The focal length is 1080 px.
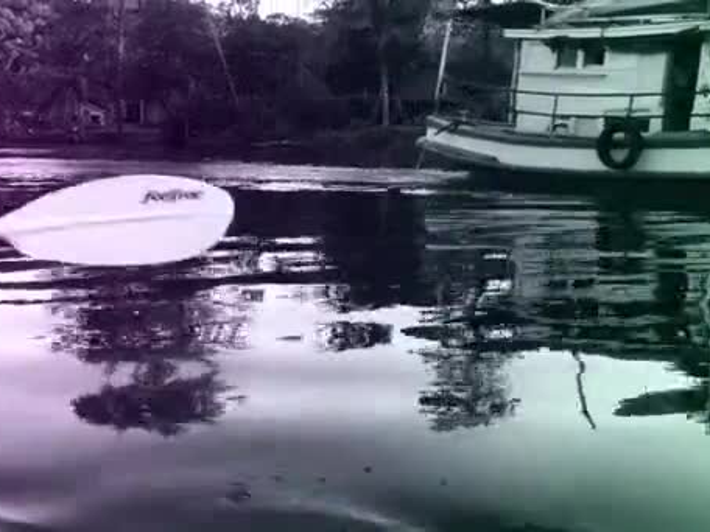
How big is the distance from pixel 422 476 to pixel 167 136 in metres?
36.4

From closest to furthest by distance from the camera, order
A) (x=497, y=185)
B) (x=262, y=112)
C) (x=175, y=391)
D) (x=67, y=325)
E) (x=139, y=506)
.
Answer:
(x=139, y=506)
(x=175, y=391)
(x=67, y=325)
(x=497, y=185)
(x=262, y=112)

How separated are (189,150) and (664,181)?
20246 millimetres

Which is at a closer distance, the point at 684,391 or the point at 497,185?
the point at 684,391

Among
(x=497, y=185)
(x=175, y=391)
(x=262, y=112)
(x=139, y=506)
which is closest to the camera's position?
(x=139, y=506)

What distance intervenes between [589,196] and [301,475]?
13.0m

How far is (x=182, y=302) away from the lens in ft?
21.8

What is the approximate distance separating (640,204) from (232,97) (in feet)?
88.9

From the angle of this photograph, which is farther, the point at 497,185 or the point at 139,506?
the point at 497,185

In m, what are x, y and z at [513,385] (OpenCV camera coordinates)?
(0.68, 0.51, 4.61)

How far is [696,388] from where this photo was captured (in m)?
4.55

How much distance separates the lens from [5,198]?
13.8m

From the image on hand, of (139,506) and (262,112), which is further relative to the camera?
(262,112)

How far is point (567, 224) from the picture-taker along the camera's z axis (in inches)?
464

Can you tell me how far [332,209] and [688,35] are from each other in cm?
565

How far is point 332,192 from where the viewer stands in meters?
16.3

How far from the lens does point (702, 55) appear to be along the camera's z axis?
49.5 feet

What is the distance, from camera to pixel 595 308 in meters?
6.44

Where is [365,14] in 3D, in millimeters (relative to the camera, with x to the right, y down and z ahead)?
(375, -9300, 39969)

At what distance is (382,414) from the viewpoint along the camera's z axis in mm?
4112

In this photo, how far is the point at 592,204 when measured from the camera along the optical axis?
576 inches

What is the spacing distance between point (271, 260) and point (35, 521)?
5862 millimetres

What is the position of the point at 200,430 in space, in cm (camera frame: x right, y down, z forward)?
(-55, 59, 388)
